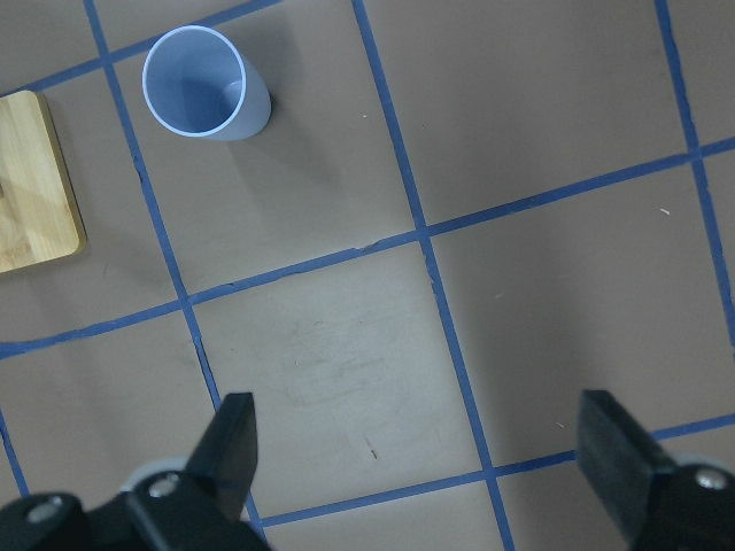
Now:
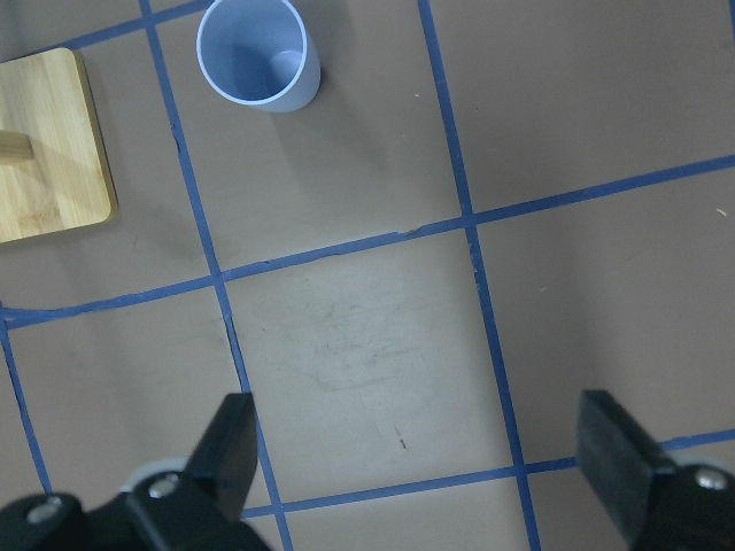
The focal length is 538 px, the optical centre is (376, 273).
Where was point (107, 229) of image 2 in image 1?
[77, 260]
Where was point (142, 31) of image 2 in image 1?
[101, 70]
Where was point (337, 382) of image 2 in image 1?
[306, 397]
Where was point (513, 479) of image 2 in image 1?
[483, 483]
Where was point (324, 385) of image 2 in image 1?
[294, 400]
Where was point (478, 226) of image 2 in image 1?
[432, 238]
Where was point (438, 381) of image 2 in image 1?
[403, 391]
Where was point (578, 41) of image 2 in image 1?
[514, 56]
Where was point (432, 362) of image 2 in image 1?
[396, 372]
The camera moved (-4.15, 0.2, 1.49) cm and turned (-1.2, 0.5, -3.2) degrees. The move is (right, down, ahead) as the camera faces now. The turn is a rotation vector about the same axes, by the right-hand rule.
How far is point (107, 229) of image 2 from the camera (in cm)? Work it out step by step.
Same point in image 1: (77, 260)
Lens distortion: small
Without the rotation = (77, 260) rotated by (1.2, -0.5, 3.2) degrees = (72, 232)
Parallax in x = 72 - 107 = -35 px
Pixels from centre = 72 - 376 = -304 px
Depth = (focal length · move right - pixels from centre · move ahead) / parallax = (538 · (-4.15) - (-304) · 1.49) / (-35) = (-2232.7 - (-452.96)) / (-35) = -1779.74 / (-35) = 50.8 cm
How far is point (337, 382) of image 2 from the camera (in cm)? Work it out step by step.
Same point in image 1: (306, 397)
Lens distortion: small
Without the rotation = (306, 397) rotated by (1.2, -0.5, 3.2) degrees = (295, 381)
Parallax in x = 295 - 337 = -42 px
Pixels from centre = 295 - 376 = -81 px
Depth = (focal length · move right - pixels from centre · move ahead) / parallax = (538 · (-4.15) - (-81) · 1.49) / (-42) = (-2232.7 - (-120.69)) / (-42) = -2112.01 / (-42) = 50.3 cm
